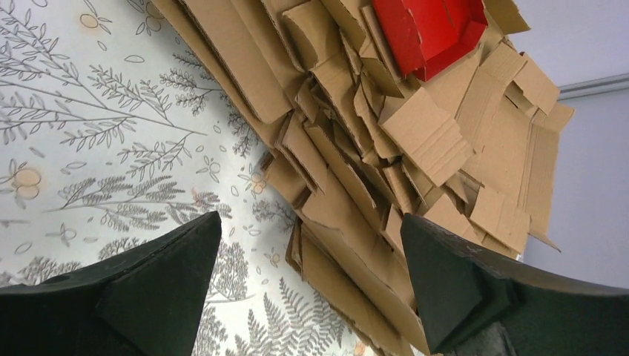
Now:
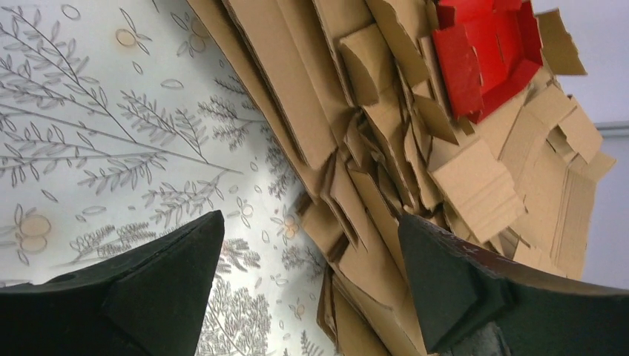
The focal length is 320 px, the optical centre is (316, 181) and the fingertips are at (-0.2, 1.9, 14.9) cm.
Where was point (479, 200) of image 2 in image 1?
[429, 146]
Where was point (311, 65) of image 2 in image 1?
[259, 37]
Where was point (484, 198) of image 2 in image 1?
[434, 144]
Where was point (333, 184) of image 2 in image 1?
[285, 135]
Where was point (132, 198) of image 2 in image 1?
[108, 155]
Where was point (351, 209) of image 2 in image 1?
[308, 160]
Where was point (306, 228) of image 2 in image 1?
[270, 181]
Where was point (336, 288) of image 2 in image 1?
[304, 234]
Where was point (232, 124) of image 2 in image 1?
[193, 93]
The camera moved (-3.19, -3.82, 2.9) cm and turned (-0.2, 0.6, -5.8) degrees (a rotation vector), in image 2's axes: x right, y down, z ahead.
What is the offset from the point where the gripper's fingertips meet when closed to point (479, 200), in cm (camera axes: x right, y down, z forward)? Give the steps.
In image 1: (429, 146)
Lens distortion: small
Without the rotation = (429, 146) rotated by (0.2, -0.6, 5.8) degrees = (428, 156)
Disparity in x = 428 - 479 = -51 px
Pixels from centre = 428 - 316 = 112 px
Depth = (focal length * move right - pixels from centre * move ahead) / disparity = (320 * (-3.19) - 112 * 2.9) / (-51) = (-1020.8 - 324.8) / (-51) = -1345.6 / (-51) = 26.4 cm
Right of the camera = (x - centre x) * depth / focal length = (479 - 316) * 26.4 / 320 = 13.4 cm
Down from the camera = (y - centre y) * depth / focal length = (200 - 181) * 26.4 / 320 = 1.6 cm
Offset = (right, down, depth) - fingertips = (13.4, 1.6, 26.4) - (-0.2, 1.9, 14.9) = (13.6, -0.3, 11.5) cm
Between the fingers? no
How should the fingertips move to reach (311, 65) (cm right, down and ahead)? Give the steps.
In image 1: (259, 37)
Lens distortion: small
Without the rotation = (259, 37) rotated by (0.2, -0.6, 5.8) degrees = (270, 30)
Disparity in x = 270 - 311 = -41 px
Pixels from centre = 270 - 316 = -46 px
Depth = (focal length * move right - pixels from centre * move ahead) / disparity = (320 * (-3.19) - (-46) * 2.9) / (-41) = (-1020.8 - (-133.4)) / (-41) = -887.4 / (-41) = 21.6 cm
Right of the camera = (x - centre x) * depth / focal length = (311 - 316) * 21.6 / 320 = -0.3 cm
Down from the camera = (y - centre y) * depth / focal length = (65 - 181) * 21.6 / 320 = -7.8 cm
Offset = (right, down, depth) - fingertips = (-0.3, -7.8, 21.6) - (-0.2, 1.9, 14.9) = (-0.1, -9.7, 6.7) cm
Between the fingers? no
